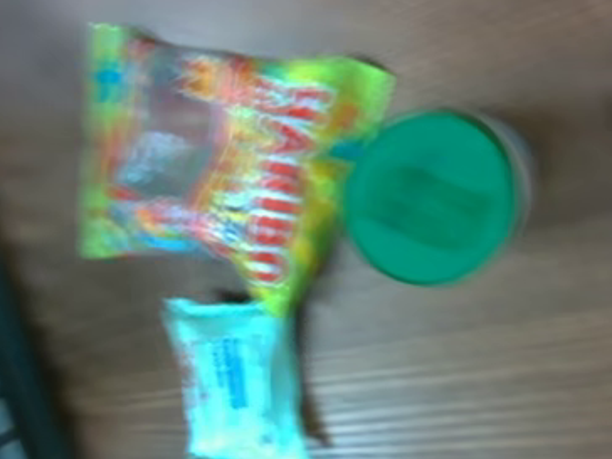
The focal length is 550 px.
Can you tell me if the candy bag at x=232, y=342 is right or left of the green bottle cap at x=434, y=182 in this shot?
a: right b: left
b: left
Does the green bottle cap at x=434, y=182 have a width larger than 10 centimetres?
a: Yes b: No
b: No
Which direction on screen, down or up, brings the candy bag at x=232, y=342 to the green bottle cap at x=434, y=182?
a: down b: up
b: up
